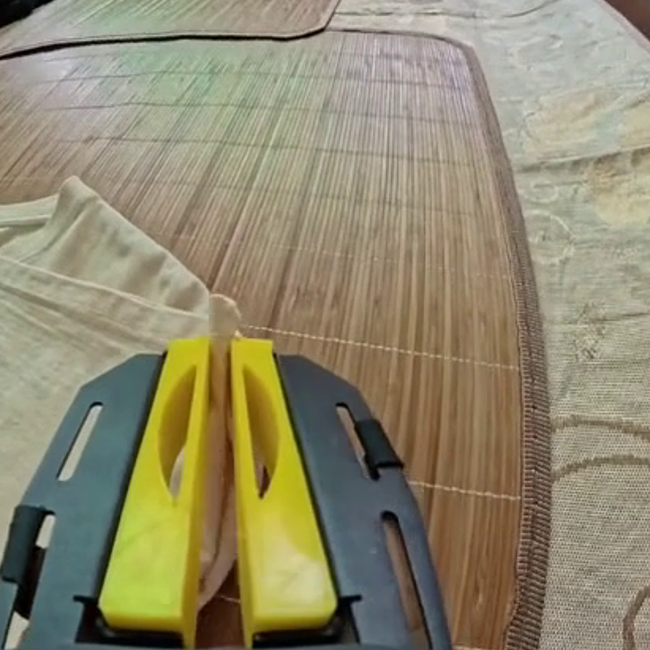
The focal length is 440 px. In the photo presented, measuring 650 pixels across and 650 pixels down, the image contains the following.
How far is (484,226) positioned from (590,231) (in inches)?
3.39

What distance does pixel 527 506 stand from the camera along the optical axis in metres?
0.216

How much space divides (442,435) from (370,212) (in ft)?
0.595

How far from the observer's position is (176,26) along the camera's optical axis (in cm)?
57.6

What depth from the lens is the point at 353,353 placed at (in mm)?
271

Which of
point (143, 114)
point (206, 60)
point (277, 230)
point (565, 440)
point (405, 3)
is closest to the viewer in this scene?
point (565, 440)

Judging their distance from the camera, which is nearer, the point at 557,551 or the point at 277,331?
the point at 557,551

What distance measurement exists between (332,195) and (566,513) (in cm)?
27.8

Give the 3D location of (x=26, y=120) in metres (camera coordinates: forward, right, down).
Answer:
(0.430, -0.354, -0.266)

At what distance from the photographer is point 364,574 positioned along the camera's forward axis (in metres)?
0.065

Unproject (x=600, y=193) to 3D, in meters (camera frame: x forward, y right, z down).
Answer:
(0.332, 0.233, -0.109)

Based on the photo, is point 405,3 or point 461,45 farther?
point 405,3

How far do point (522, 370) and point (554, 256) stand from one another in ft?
0.352

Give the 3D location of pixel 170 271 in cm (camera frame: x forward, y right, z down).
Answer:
(28.9, -10.5, -3.8)

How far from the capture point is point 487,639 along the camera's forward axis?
17.7cm

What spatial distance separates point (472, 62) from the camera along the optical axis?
1.653 feet

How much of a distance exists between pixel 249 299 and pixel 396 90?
32.2cm

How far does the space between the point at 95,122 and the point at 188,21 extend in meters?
0.307

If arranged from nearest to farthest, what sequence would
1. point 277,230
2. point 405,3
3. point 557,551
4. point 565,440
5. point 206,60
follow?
point 557,551
point 565,440
point 277,230
point 206,60
point 405,3

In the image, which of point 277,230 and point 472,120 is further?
point 472,120

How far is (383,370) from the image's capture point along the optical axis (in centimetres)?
26.5

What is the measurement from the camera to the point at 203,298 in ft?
0.916

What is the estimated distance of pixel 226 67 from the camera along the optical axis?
0.491 m
